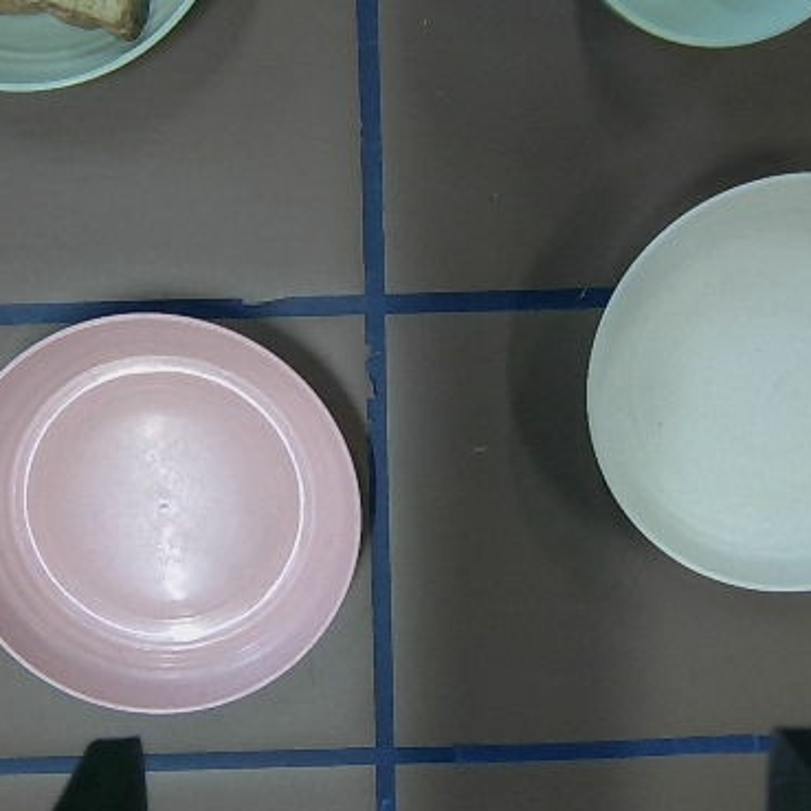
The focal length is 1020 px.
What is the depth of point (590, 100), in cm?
48.2
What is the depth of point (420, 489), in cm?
51.5
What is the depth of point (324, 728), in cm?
53.7
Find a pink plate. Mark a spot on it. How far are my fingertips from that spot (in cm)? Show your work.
Where the fingertips would meet: at (449, 755), depth ≈ 16.0 cm
Pink plate: at (152, 491), depth ≈ 51.3 cm
Ahead = object depth - fingertip depth = 51.3 - 16.0 = 35.3 cm
Right of the fingertips ≈ -12.4 cm
Down from the fingertips ≈ -0.5 cm
Total distance = √(ahead² + right² + down²) = √(35.3² + (-12.4)² + (-0.5)²) = 37.4 cm
